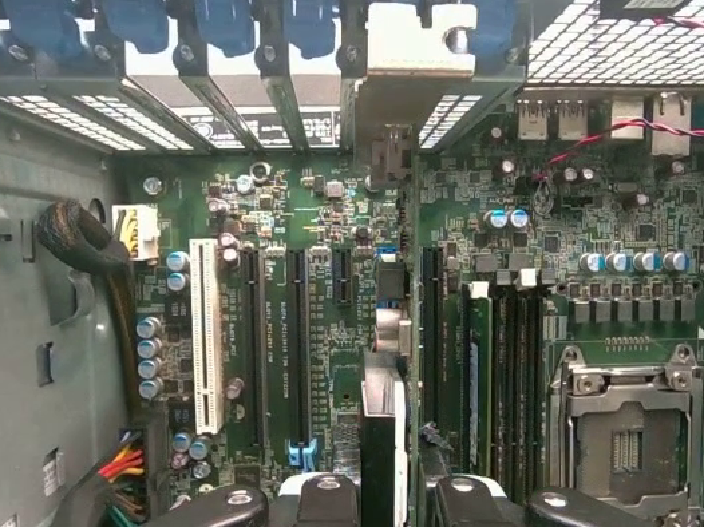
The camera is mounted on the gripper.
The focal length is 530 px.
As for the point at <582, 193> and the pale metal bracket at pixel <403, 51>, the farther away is the point at <582, 193>.
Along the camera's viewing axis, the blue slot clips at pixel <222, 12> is 0.118 m out.
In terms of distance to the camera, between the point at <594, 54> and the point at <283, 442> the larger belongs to the point at <283, 442>.
